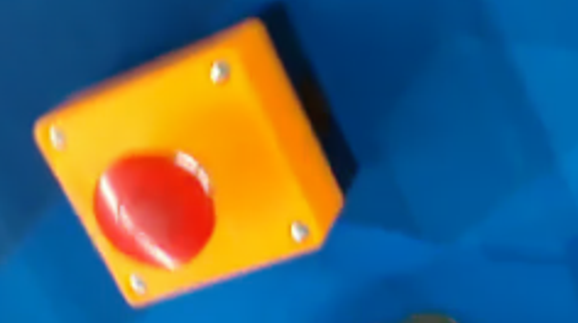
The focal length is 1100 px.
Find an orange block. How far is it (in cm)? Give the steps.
Location: (184, 152)
Endpoints: (144, 67), (237, 272)
Apparent size = sqrt((237 - 144)^2 + (272 - 67)^2) = 225 px
Actual size: about 7.4 cm
Distance from the camera = focal length * actual size / apparent size = 1100 * 7.4 / 225 = 36.2 cm
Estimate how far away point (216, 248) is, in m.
0.37
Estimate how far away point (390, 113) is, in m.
0.40
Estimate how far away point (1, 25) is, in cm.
42.7
